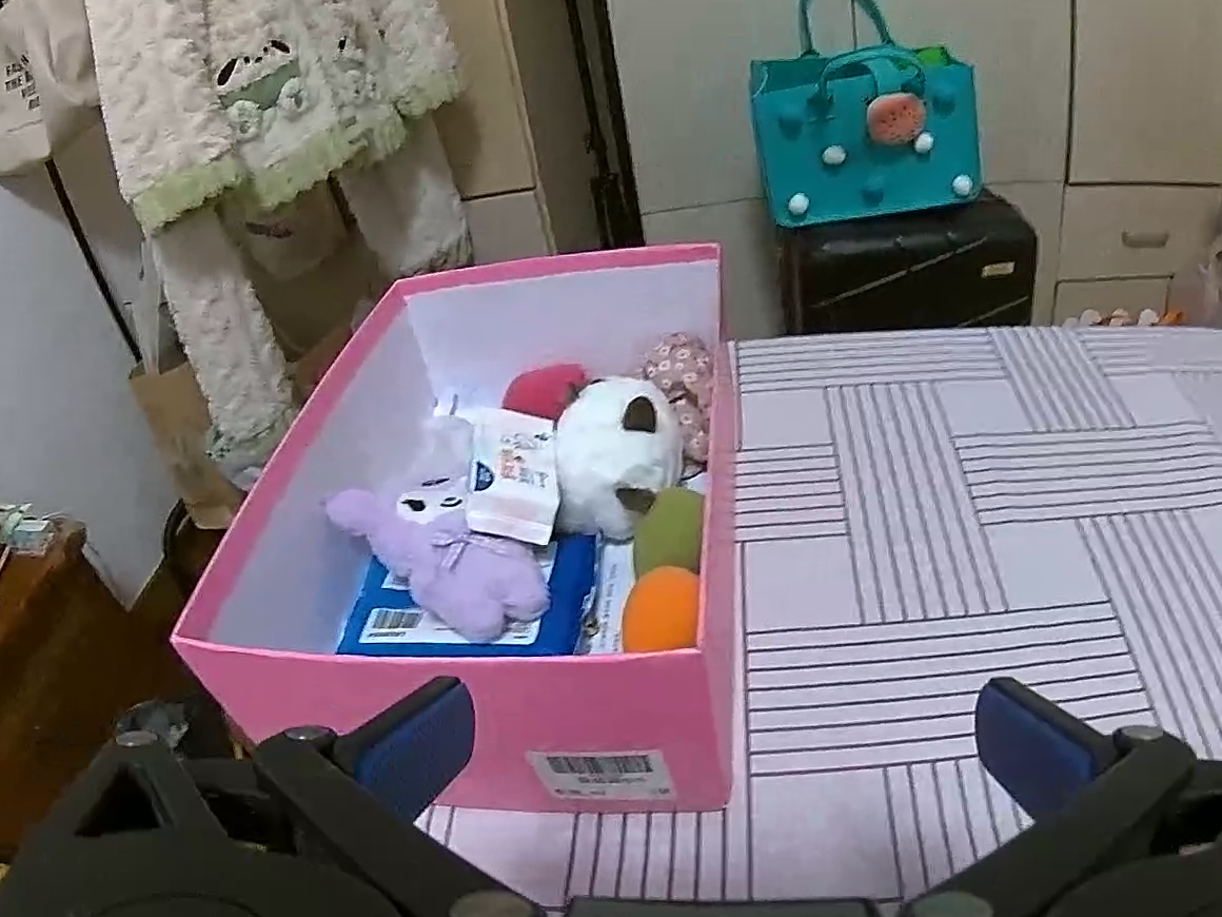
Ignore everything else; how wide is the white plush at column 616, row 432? 6.2 centimetres.
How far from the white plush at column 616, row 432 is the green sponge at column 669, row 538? 5.7 centimetres.
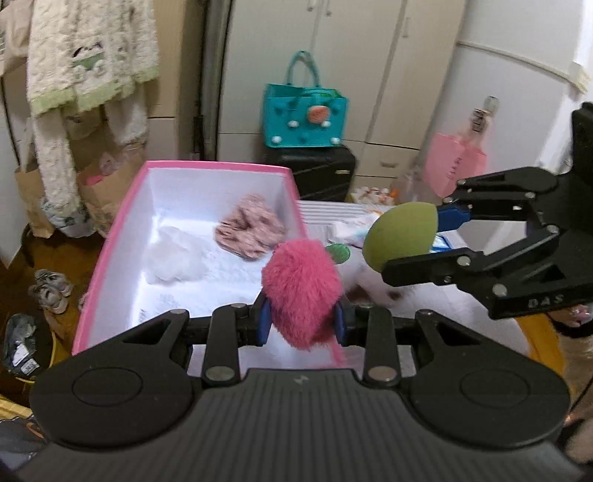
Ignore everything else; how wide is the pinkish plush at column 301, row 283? 3.5 centimetres.
